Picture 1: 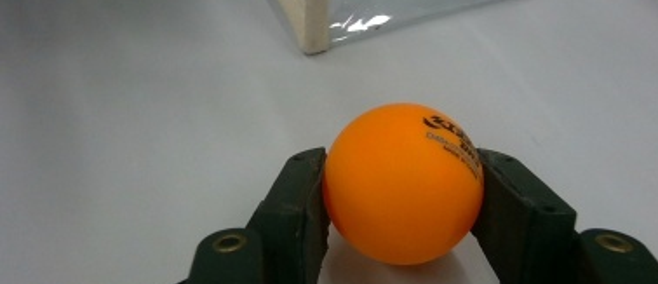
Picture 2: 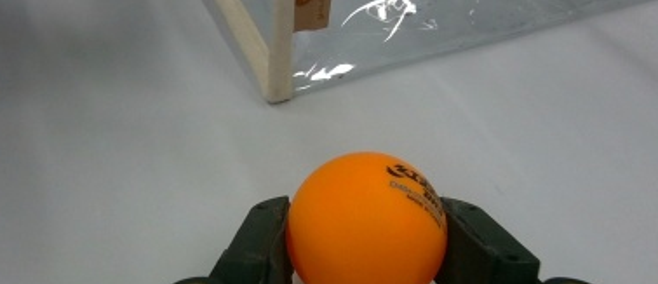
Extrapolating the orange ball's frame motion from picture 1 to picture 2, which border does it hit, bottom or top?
bottom
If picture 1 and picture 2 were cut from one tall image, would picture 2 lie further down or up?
up
